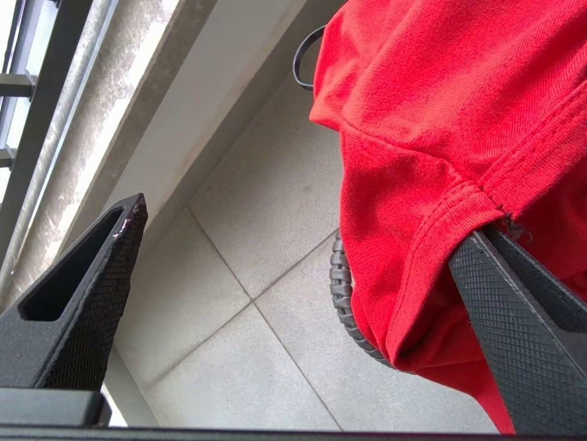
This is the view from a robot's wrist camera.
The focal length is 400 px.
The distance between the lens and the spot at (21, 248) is 68.2 centimetres.
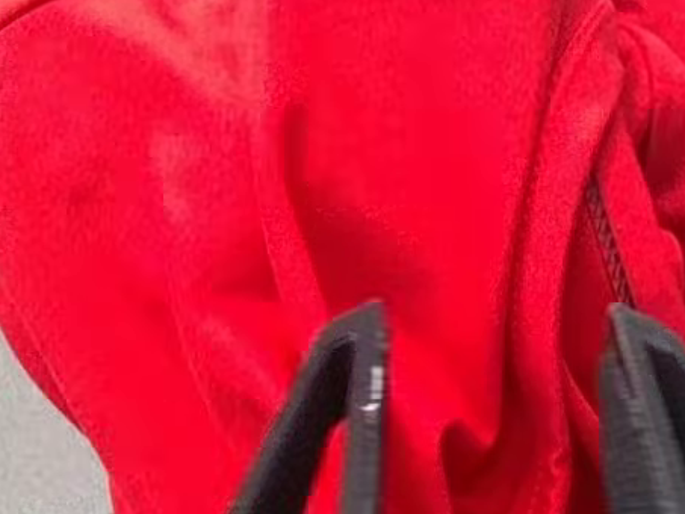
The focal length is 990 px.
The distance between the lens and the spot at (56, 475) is 67.2 centimetres.
